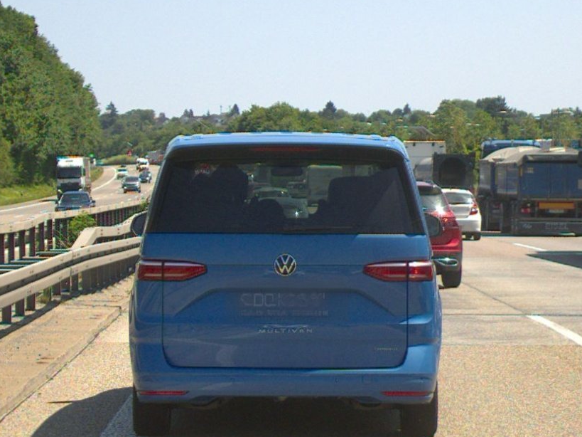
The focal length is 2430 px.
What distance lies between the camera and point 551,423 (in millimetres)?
15978

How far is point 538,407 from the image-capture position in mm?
17363

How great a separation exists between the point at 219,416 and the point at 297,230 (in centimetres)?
135

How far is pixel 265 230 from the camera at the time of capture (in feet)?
46.2

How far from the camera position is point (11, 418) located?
620 inches

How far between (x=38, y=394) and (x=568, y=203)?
2380 inches

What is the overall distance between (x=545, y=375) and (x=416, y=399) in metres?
6.19

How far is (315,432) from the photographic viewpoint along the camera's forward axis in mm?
15370

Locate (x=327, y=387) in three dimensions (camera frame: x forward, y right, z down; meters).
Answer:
(13.87, 0.21, 0.95)

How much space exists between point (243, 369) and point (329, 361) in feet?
1.62

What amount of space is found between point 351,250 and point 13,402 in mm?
3469

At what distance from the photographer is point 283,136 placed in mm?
14356

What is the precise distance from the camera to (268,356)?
45.8 feet

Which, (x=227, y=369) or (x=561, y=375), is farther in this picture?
(x=561, y=375)

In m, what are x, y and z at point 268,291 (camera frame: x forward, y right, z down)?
(13.97, -0.13, 0.41)

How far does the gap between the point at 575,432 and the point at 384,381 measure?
204cm

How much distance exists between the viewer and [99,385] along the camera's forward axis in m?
18.7

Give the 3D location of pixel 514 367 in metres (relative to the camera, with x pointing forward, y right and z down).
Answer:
(20.55, 1.88, 1.25)

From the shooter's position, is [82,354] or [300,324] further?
[82,354]

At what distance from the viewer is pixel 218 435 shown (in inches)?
601
